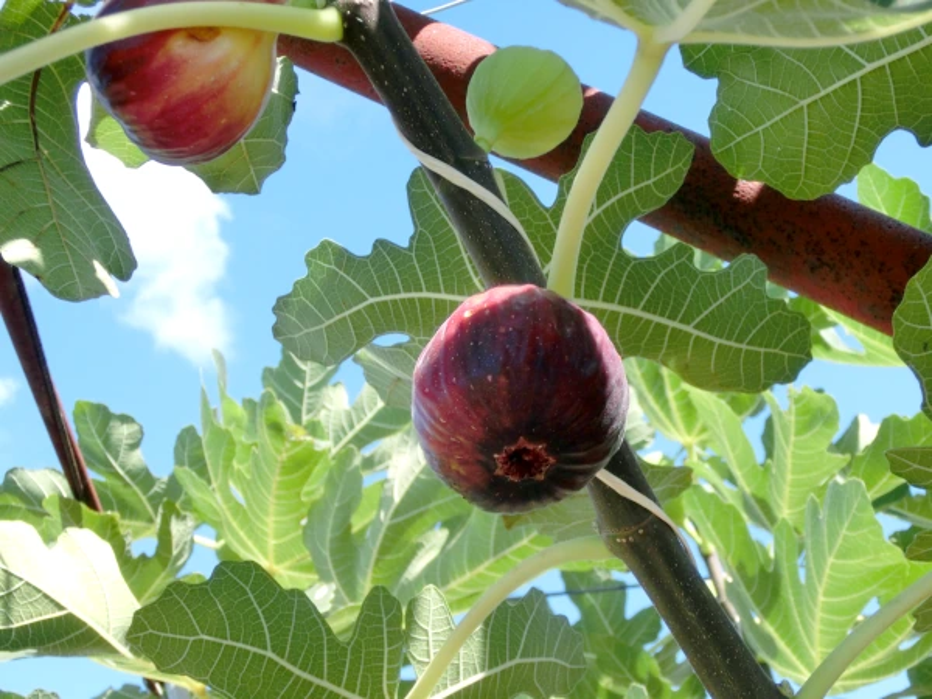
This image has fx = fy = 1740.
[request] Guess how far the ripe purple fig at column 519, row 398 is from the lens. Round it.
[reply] Estimated at 38 cm.
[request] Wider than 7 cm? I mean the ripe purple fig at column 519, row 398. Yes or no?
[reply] No.
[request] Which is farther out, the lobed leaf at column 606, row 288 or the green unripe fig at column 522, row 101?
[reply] The lobed leaf is more distant.
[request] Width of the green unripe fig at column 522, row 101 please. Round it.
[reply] About 3 cm.
